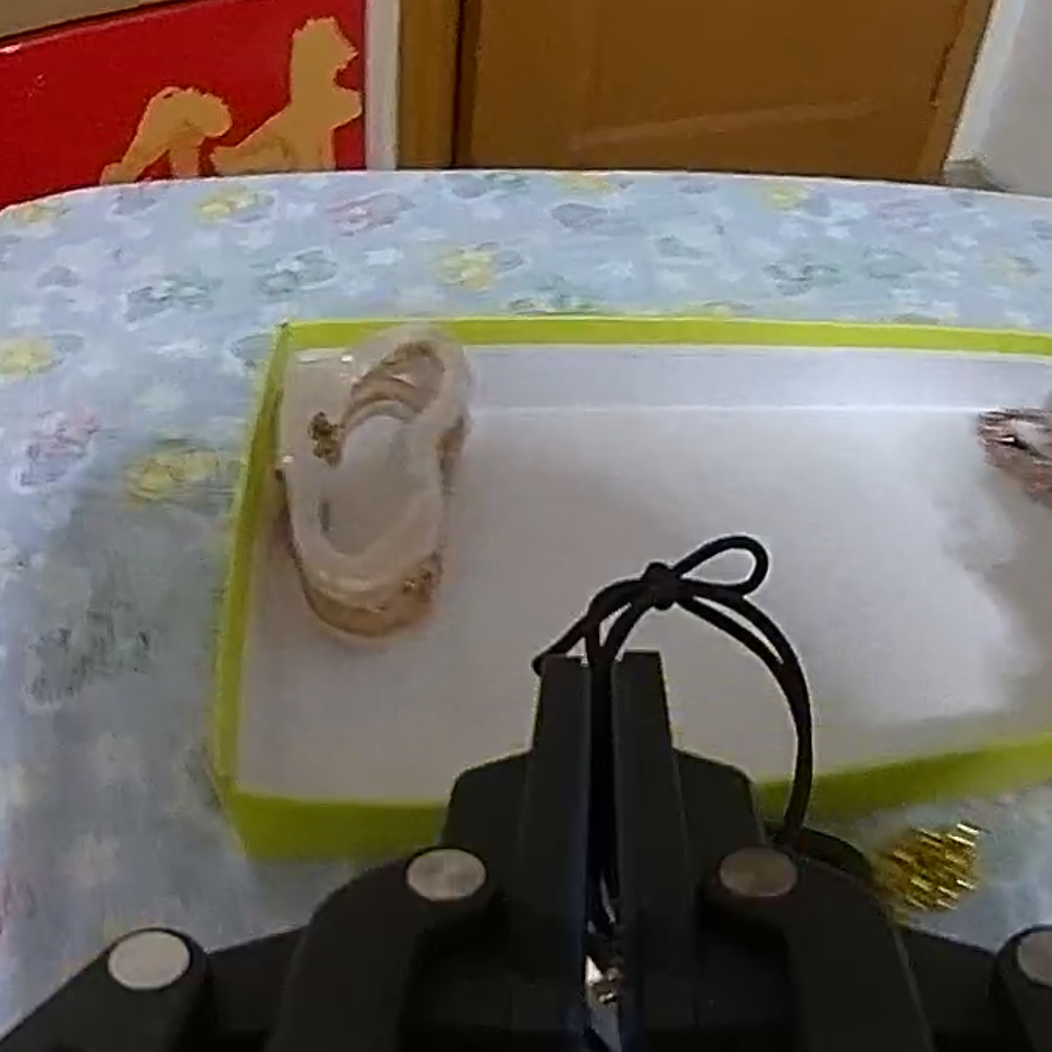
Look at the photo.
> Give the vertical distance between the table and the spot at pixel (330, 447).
approximately 1.3 inches
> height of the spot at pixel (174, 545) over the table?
approximately 0.0 inches
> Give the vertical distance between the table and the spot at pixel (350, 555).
approximately 1.2 inches
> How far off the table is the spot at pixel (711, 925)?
approximately 4.9 inches
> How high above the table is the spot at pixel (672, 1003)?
approximately 5.0 inches
